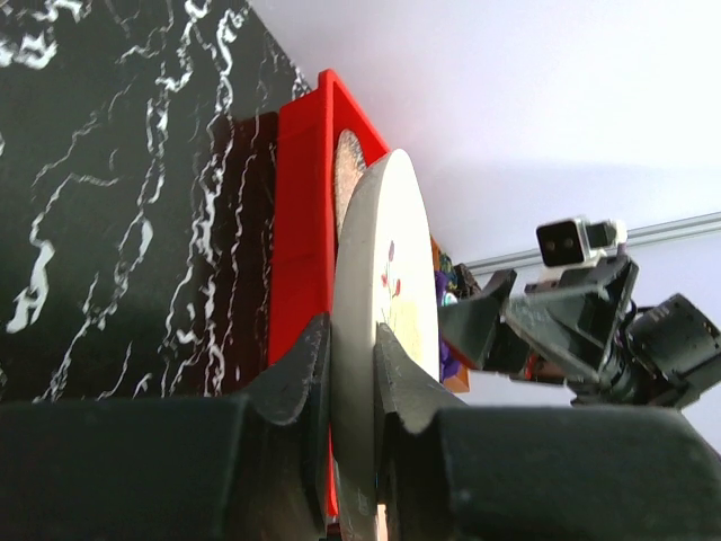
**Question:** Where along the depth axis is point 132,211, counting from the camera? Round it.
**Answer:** 0.30 m.

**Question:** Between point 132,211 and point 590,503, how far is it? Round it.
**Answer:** 0.33 m.

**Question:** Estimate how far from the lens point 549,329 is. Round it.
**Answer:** 0.29 m.

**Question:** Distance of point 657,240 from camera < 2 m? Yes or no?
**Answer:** Yes.

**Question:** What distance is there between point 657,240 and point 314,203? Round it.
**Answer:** 0.82 m.

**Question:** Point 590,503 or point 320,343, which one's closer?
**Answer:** Point 590,503.

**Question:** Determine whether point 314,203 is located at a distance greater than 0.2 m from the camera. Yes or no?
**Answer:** Yes.

